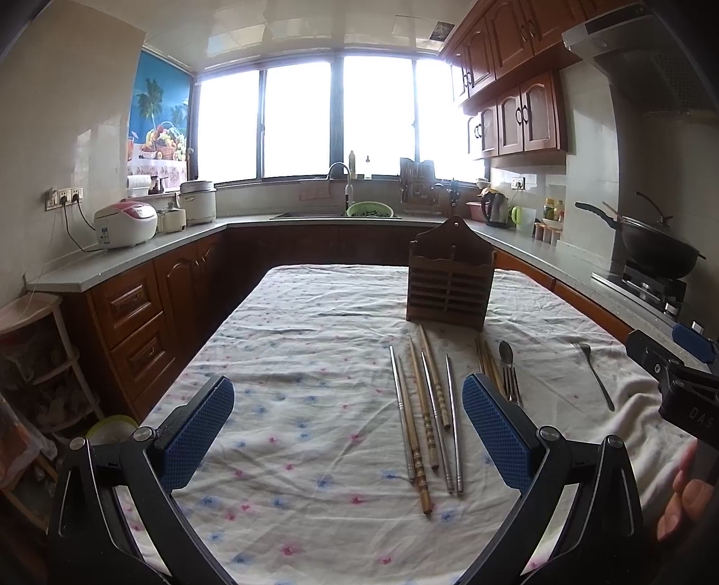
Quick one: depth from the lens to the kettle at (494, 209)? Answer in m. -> 1.51 meters
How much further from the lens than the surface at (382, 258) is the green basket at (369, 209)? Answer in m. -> 0.25 meters
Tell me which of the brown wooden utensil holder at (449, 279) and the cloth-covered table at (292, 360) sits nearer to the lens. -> the cloth-covered table
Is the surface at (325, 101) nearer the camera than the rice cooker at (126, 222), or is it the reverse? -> the rice cooker at (126, 222)
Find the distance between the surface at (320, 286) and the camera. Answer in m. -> 0.64 meters
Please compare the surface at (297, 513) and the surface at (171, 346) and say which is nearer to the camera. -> the surface at (297, 513)
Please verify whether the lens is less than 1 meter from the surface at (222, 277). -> no
